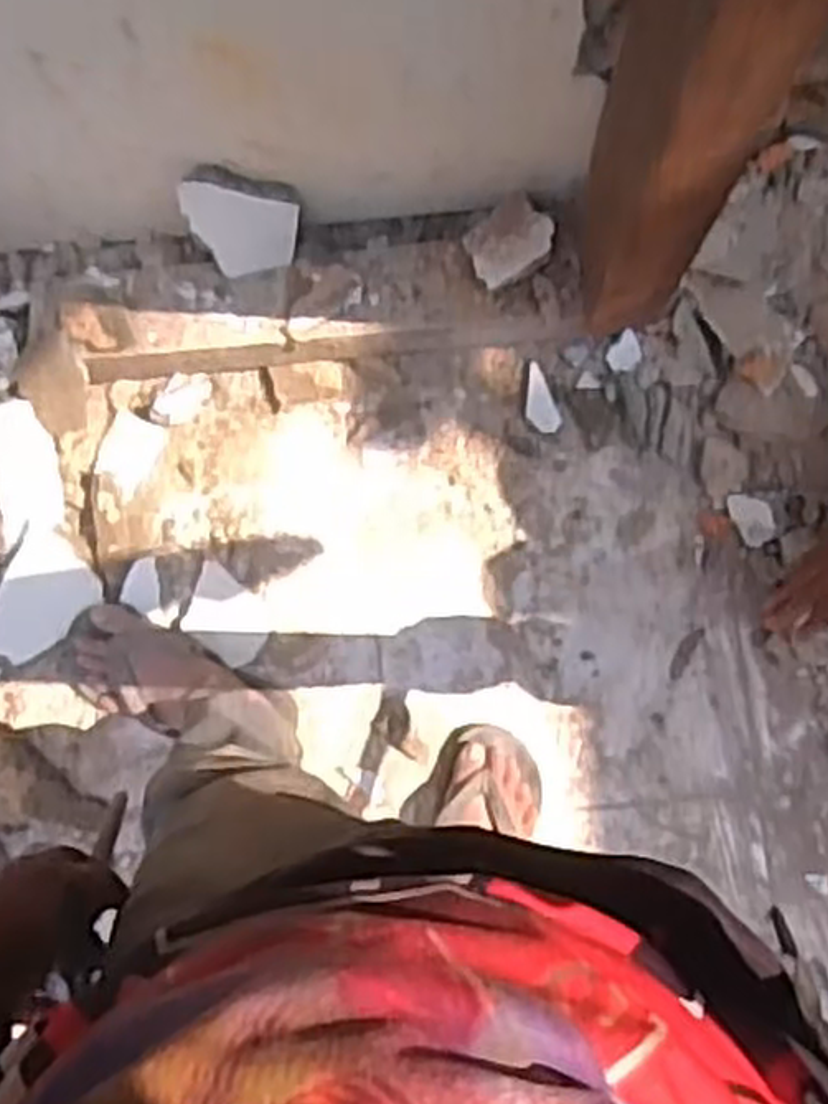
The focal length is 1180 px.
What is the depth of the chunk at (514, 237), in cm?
122.6
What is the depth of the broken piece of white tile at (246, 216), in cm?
118.3
